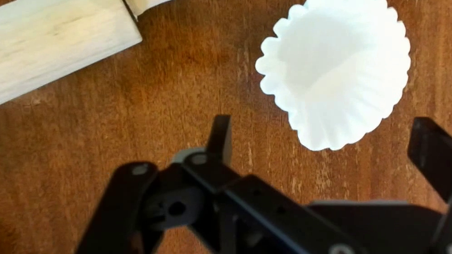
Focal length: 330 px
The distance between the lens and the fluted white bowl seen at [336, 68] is 333 millimetres.
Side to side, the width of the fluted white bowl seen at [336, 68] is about 135 millimetres.
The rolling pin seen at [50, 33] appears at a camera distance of 210 millimetres.
